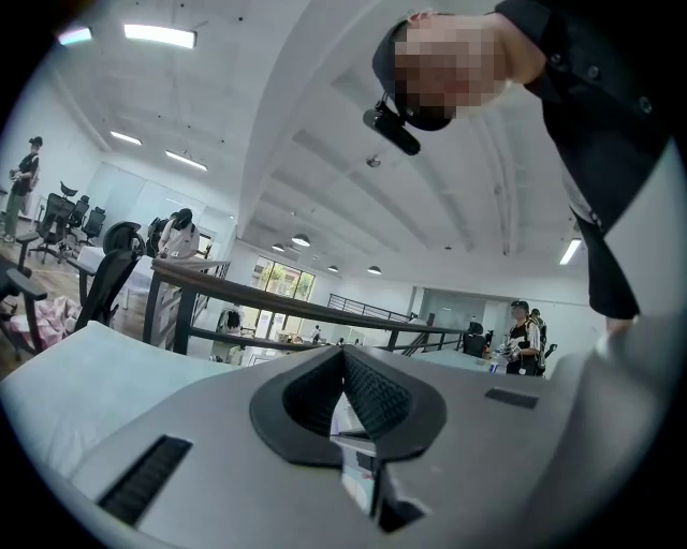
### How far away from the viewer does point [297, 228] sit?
6.62 m, roughly.

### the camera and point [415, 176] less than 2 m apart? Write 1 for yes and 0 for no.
0

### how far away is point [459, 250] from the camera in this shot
Looks like 5.11 m.

